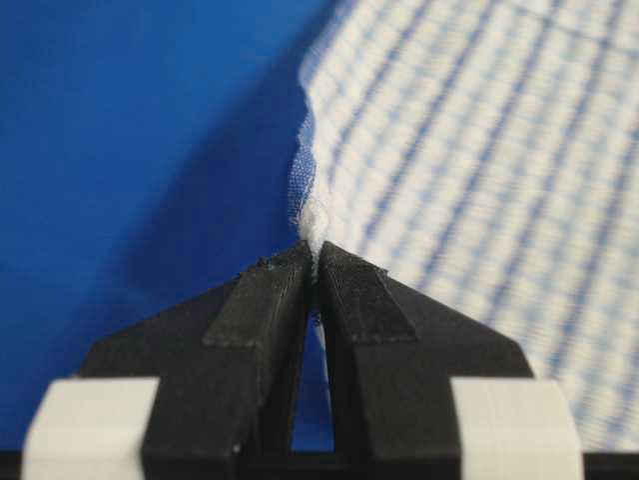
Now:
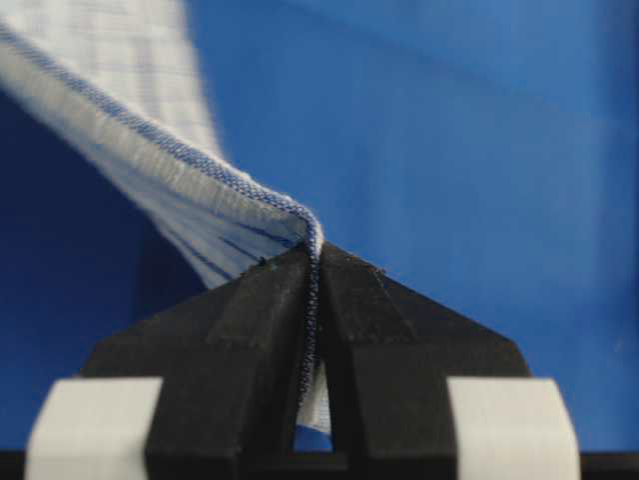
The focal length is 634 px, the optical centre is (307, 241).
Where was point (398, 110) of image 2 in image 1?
out of view
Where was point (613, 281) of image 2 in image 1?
out of view
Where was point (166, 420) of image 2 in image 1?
on the gripper
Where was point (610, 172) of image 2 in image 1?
out of view
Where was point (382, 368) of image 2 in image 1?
on the gripper
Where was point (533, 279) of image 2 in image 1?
out of view
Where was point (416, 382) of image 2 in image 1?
on the gripper
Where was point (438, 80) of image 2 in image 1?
out of view
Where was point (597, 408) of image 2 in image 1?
out of view
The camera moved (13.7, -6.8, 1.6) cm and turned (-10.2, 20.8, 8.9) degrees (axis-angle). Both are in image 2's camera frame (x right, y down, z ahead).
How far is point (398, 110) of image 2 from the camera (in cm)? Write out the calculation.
Same point in image 1: out of view, so can't triangulate
Depth by eye: about 34.3 cm
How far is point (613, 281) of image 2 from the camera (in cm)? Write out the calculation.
Same point in image 1: out of view, so can't triangulate
Depth by eye: about 36.4 cm
